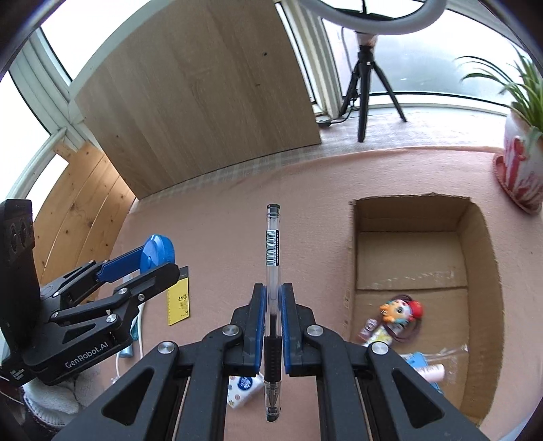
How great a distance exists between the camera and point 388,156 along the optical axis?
0.299 meters

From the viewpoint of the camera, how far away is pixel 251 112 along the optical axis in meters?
0.339

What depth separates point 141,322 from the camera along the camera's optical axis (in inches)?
11.96

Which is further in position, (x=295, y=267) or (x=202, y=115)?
(x=202, y=115)

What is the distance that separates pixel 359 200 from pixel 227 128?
29.4cm

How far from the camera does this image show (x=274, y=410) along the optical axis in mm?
98

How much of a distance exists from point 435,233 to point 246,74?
1.246ft

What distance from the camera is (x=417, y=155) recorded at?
27.9cm

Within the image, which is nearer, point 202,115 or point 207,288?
point 207,288

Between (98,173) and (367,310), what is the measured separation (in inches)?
28.35

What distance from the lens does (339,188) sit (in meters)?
0.301

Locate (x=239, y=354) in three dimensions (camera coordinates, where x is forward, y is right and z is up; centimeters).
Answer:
(6.5, -1.2, -4.3)

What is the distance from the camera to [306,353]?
66 millimetres

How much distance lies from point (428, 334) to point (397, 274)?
3.18 inches

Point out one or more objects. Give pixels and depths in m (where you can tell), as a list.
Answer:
- yellow ruler (178, 300): 0.299 m
- small doll (400, 310): 0.163 m
- clear pen (272, 257)
- open cardboard box (482, 237)

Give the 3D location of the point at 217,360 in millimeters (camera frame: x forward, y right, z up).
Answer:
(57, -18, -41)

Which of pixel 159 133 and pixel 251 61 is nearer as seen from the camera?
pixel 251 61

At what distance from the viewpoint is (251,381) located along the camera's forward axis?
0.592 ft
